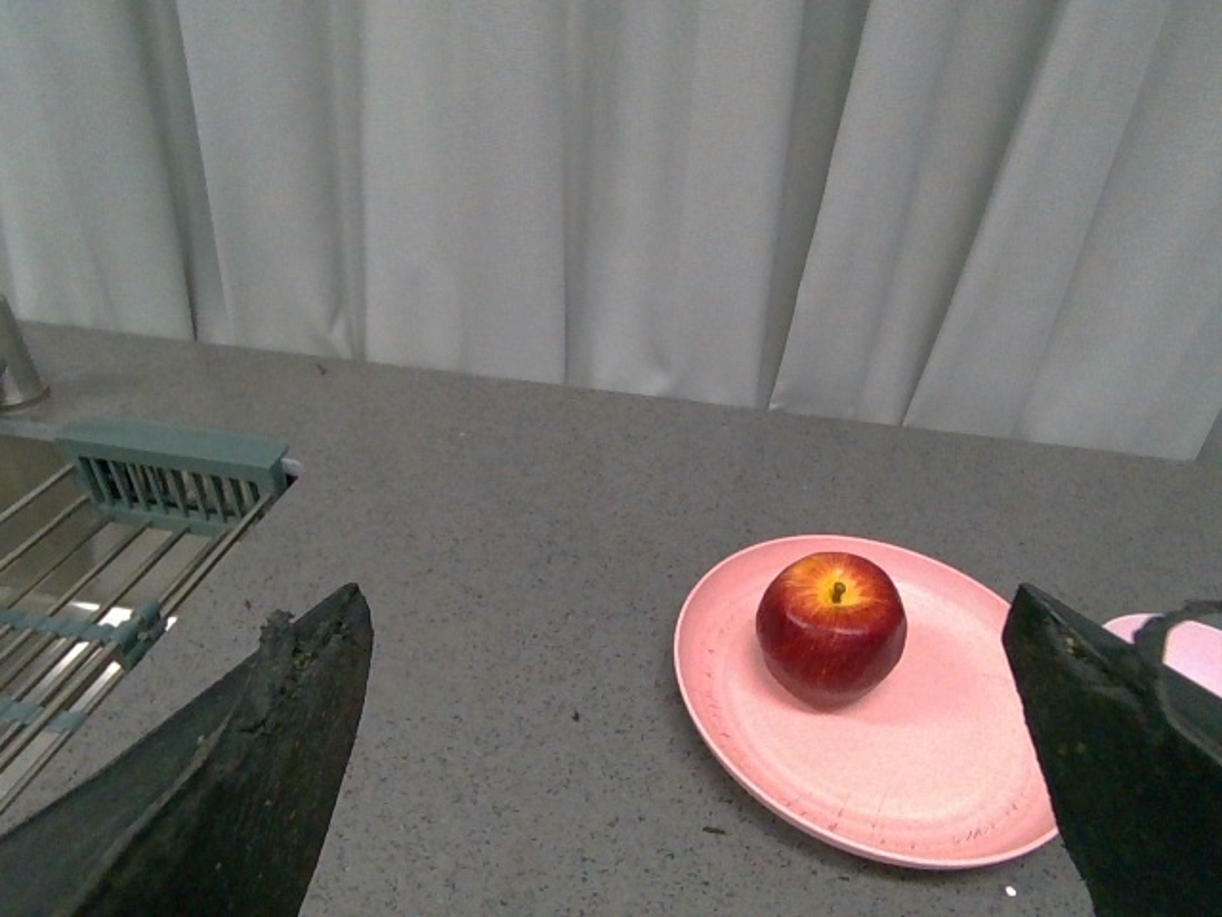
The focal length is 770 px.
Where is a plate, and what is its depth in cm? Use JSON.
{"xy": [923, 778], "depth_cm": 39.9}
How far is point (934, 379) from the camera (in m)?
0.681
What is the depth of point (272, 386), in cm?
74.3
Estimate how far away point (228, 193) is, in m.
0.704
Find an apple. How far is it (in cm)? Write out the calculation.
Position in the image: (829, 619)
Endpoints: (777, 680), (885, 572)
Span in pixels = √((885 - 777)² + (680 - 572)²) = 153 px
Real span ≈ 8.4 cm
Distance = focal length · real span / span in pixels = 770 · 8.4 / 153 = 42.3 cm
